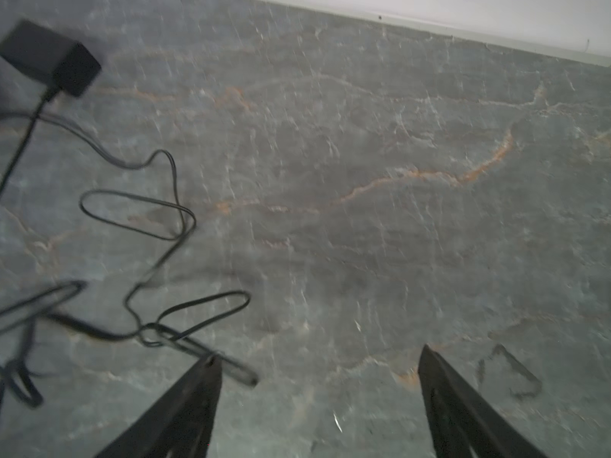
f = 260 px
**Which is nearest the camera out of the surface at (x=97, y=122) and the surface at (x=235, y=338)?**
surface at (x=235, y=338)

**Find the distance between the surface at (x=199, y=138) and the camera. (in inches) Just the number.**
8.6

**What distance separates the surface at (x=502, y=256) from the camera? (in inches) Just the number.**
8.0

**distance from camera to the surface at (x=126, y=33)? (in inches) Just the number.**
9.5

